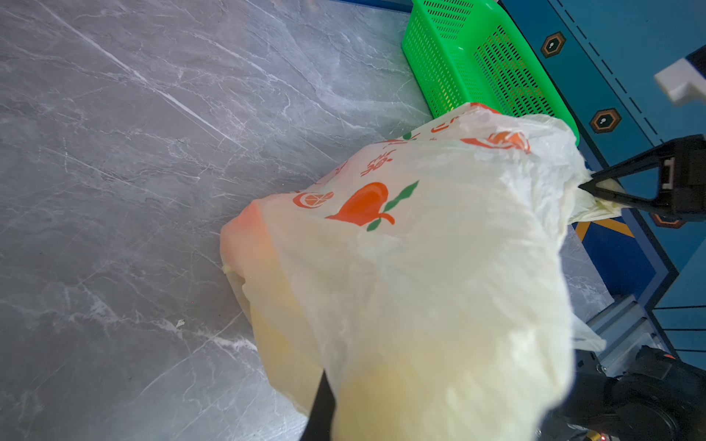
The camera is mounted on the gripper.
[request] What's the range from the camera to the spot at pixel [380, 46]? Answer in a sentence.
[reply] Along the camera's viewing axis, the spot at pixel [380, 46] is 51.4 centimeters out.
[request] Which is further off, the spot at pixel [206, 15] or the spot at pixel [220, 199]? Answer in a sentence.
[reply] Comparing the spot at pixel [206, 15] with the spot at pixel [220, 199], the object at greater depth is the spot at pixel [206, 15].
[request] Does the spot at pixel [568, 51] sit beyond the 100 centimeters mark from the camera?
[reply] nope
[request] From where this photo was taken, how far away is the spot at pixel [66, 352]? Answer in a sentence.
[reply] The picture puts the spot at pixel [66, 352] at a depth of 21.5 centimeters.
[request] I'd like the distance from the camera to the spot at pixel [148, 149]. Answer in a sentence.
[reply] From the lens, the spot at pixel [148, 149] is about 29.4 centimeters away.
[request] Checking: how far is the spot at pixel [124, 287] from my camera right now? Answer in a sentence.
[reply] The camera is separated from the spot at pixel [124, 287] by 24.3 centimeters.
